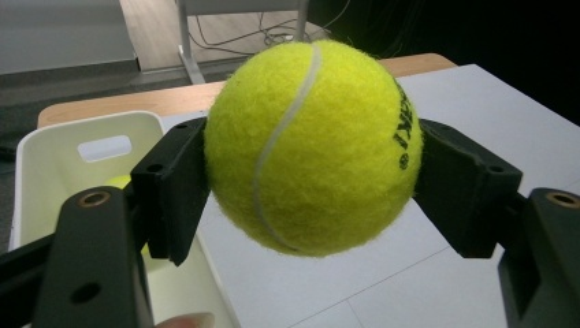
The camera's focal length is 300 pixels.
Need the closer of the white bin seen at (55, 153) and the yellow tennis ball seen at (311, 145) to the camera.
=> yellow tennis ball
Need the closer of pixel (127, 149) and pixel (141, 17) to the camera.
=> pixel (127, 149)
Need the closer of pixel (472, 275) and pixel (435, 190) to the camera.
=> pixel (435, 190)
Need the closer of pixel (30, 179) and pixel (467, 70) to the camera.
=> pixel (30, 179)
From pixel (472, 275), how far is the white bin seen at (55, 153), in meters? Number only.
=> 0.393
